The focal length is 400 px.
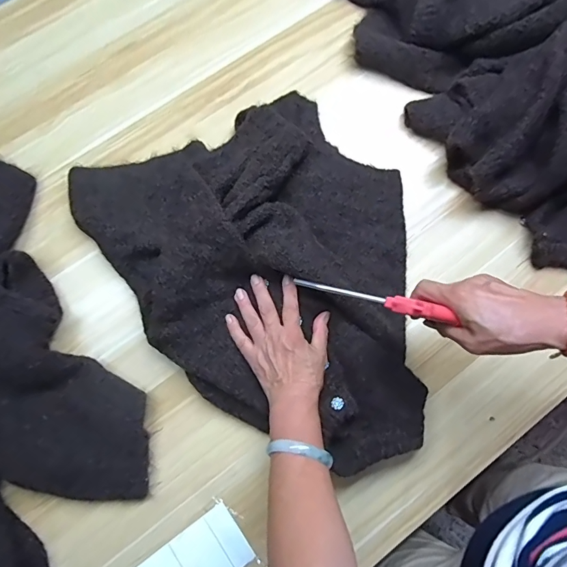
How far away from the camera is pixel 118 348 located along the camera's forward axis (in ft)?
1.73

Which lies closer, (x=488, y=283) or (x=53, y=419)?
(x=488, y=283)

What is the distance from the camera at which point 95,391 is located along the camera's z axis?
48.6 cm

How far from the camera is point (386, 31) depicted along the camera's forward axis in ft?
2.03

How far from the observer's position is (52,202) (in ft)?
1.86

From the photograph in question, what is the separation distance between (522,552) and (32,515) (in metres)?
0.53

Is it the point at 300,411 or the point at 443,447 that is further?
the point at 443,447

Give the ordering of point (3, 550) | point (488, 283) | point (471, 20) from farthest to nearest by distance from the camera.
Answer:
point (471, 20), point (3, 550), point (488, 283)

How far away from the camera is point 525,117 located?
50.9cm

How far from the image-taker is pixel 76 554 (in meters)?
0.48

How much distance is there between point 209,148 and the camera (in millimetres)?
580

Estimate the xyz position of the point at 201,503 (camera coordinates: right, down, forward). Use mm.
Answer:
(-103, 275, 495)

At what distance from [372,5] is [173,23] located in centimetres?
31.9

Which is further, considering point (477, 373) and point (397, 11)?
point (397, 11)

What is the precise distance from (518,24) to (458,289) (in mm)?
424

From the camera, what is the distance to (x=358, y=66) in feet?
2.03

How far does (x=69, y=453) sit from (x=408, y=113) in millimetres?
645

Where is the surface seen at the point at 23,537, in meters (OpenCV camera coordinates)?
(-0.304, 0.297, 0.463)

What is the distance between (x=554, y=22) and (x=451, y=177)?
9.41 inches

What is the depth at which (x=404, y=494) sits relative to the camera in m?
0.50

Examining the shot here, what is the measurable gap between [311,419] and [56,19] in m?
0.75

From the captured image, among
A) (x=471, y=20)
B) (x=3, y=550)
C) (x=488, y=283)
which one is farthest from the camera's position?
(x=471, y=20)

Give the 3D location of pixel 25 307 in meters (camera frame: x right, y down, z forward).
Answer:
(-0.320, 0.029, 0.492)
